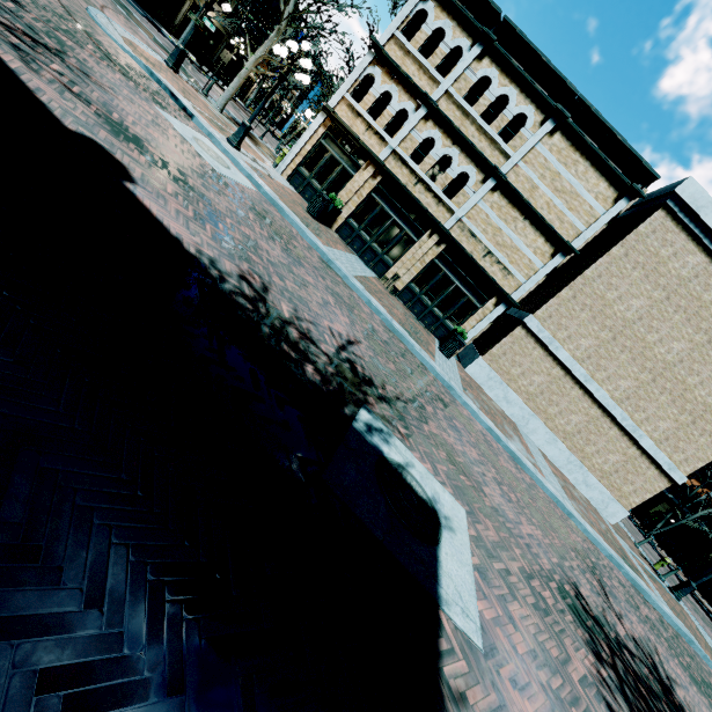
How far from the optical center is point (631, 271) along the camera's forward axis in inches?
563

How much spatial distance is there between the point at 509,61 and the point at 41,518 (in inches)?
712

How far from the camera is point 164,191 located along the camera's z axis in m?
5.25

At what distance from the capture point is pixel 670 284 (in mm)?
14120

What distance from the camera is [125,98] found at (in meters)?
7.10

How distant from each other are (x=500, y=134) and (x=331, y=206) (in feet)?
23.5

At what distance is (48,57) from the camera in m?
5.57

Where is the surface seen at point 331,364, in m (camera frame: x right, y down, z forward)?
(-0.35, 0.12, 5.34)

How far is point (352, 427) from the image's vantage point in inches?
172

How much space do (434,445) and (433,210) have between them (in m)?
11.9

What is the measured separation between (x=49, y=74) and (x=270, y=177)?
8.80m

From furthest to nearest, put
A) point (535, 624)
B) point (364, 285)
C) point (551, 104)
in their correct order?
point (551, 104), point (364, 285), point (535, 624)

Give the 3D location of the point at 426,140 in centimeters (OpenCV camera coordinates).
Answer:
(288, -875, 1501)

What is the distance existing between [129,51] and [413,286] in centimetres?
1203

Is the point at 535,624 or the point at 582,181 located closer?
the point at 535,624

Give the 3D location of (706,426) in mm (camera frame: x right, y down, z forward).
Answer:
(14024, 2821, 14819)

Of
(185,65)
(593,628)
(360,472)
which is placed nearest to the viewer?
(360,472)

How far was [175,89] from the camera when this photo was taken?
11357mm

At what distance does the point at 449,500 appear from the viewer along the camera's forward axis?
5.01 meters

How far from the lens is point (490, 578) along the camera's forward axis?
4.31 m

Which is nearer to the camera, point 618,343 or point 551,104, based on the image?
point 551,104

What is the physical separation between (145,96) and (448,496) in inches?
412

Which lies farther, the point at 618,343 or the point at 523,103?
the point at 618,343
